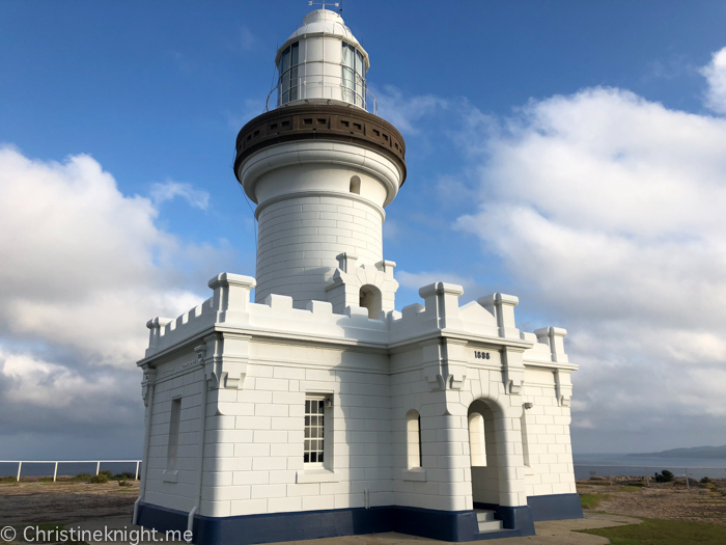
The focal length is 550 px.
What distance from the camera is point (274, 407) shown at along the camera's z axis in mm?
12375

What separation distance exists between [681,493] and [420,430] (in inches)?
609

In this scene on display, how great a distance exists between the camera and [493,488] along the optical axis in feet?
45.9

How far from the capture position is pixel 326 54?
742 inches

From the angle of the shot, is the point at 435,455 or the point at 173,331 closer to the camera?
the point at 435,455

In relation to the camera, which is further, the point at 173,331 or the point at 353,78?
the point at 353,78

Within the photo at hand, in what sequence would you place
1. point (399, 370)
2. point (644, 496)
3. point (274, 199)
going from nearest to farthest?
point (399, 370) → point (274, 199) → point (644, 496)

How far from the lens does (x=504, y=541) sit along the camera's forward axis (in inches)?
473

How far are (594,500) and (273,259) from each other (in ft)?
47.9

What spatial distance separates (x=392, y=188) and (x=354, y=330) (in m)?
7.00

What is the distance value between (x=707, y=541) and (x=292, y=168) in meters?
14.5

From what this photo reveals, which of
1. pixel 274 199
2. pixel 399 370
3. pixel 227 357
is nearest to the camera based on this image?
pixel 227 357

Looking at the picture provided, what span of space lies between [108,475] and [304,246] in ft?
70.9

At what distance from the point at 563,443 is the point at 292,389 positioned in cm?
901

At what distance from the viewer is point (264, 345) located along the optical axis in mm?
12531

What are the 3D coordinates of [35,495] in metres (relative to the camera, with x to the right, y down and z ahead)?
(-12.43, 8.47, 20.92)

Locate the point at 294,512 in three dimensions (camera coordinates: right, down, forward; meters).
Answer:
(-1.50, 5.22, 12.00)

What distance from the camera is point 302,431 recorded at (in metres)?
12.6

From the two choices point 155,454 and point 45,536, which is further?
point 155,454

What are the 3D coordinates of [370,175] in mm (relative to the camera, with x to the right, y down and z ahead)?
(260, -3223, 18406)

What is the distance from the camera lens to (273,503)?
1181 cm

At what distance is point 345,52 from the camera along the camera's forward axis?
19.3 metres

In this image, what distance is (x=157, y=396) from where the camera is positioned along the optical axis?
50.3 ft
